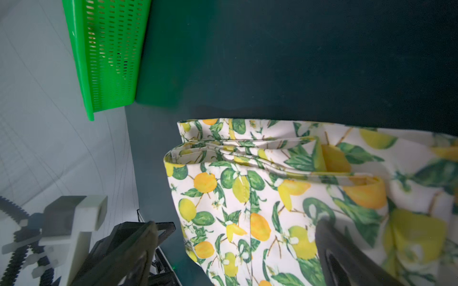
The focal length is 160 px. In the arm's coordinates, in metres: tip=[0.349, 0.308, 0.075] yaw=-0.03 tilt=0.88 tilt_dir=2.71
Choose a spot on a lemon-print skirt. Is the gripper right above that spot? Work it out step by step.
Lemon-print skirt: at (261, 177)
Spot straight below the gripper: (269, 205)
Gap right in the image ≈ -0.008 m
Gap up in the image ≈ 0.019 m
Image right, in the arm's axes = (cos(yaw), sin(yaw)) = (cos(-0.03), sin(-0.03)) = (1.000, -0.030)
Image up, in the arm's axes = (-sin(yaw), cos(yaw)) = (0.030, 1.000)
Move = gap right × image right + gap up × image up = -0.008 × (1.000, -0.030) + 0.019 × (0.030, 1.000) = (-0.007, 0.019) m
Target = tip + move = (0.349, 0.308) + (-0.007, 0.019) = (0.342, 0.327) m
Length of the move = √((-0.007)² + 0.019²) = 0.02025 m
Lined up (within 0.02 m)? 0.02025 ≥ 0.02, so no
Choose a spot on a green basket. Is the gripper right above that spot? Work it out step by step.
Green basket: at (107, 24)
Spot straight below the gripper: (269, 205)
Gap right in the image ≈ -0.270 m
Gap up in the image ≈ 0.190 m
Image right, in the arm's axes = (cos(yaw), sin(yaw)) = (cos(-0.03), sin(-0.03)) = (1.000, -0.030)
Image up, in the arm's axes = (-sin(yaw), cos(yaw)) = (0.030, 1.000)
Move = gap right × image right + gap up × image up = -0.270 × (1.000, -0.030) + 0.190 × (0.030, 1.000) = (-0.264, 0.198) m
Target = tip + move = (0.349, 0.308) + (-0.264, 0.198) = (0.085, 0.506) m
Length of the move = √((-0.264)² + 0.198²) = 0.330 m
Lined up (within 0.02 m)? 0.330 ≥ 0.02, so no
